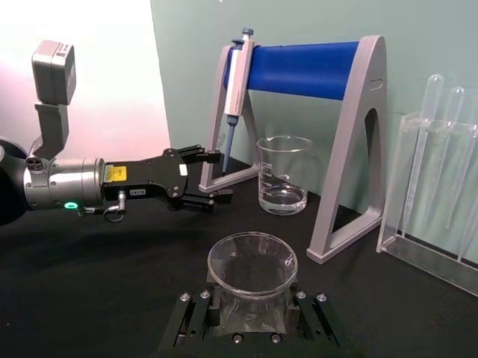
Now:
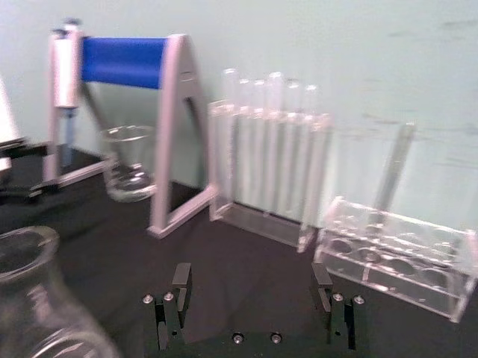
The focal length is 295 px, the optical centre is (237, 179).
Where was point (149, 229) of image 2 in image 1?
[310, 250]
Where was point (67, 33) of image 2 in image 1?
[240, 43]
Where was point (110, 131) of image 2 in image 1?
[266, 140]
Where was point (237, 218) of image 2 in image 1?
[410, 255]
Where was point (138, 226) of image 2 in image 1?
[295, 244]
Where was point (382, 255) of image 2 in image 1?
out of view
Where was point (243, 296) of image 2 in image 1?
out of view
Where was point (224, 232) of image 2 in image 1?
[396, 270]
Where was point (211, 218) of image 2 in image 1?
[378, 250]
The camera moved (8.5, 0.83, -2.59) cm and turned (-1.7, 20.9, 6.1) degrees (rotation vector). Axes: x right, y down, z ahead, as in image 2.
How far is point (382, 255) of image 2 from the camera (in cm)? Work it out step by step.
Match in image 1: out of view, so can't triangulate
Depth by eye ≈ 38.3 cm
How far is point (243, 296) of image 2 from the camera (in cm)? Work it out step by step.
Match in image 1: out of view, so can't triangulate
Depth by eye ≈ 33.4 cm
